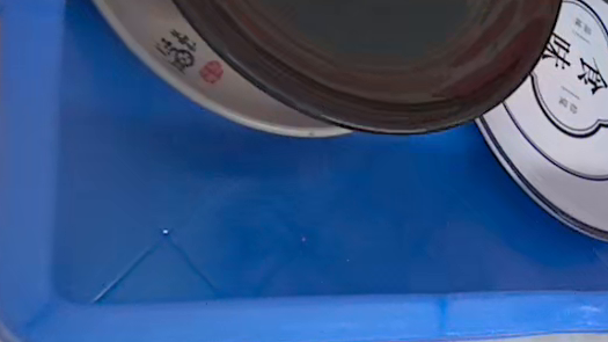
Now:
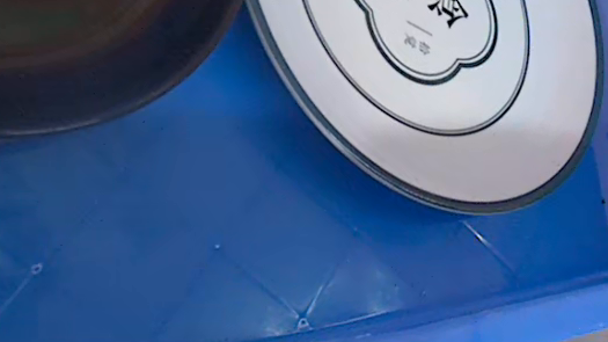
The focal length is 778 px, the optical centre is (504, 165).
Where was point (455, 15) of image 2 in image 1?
[598, 85]
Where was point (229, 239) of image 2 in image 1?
[428, 237]
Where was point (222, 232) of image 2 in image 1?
[424, 231]
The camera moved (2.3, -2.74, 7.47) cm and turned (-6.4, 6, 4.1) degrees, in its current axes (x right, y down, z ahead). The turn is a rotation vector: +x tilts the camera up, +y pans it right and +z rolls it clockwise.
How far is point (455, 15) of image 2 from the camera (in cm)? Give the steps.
In image 1: (598, 85)
Lens distortion: small, but non-square pixels can throw off triangulation
Depth by eye: about 32.7 cm
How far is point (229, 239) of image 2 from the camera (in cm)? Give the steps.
In image 1: (428, 237)
Lens distortion: small
With the camera's turn undone = (428, 237) rotated by (6.4, -6, -4.1) degrees = (347, 159)
Parallax in x = 347 - 229 = 118 px
Pixels from centre = 347 - 504 = -157 px
Depth = (focal length * move right - pixels from centre * move ahead) / parallax = (778 * 2.3 - (-157) * 7.47) / 118 = (1789.4 - (-1172.79)) / 118 = 2962.19 / 118 = 25.1 cm
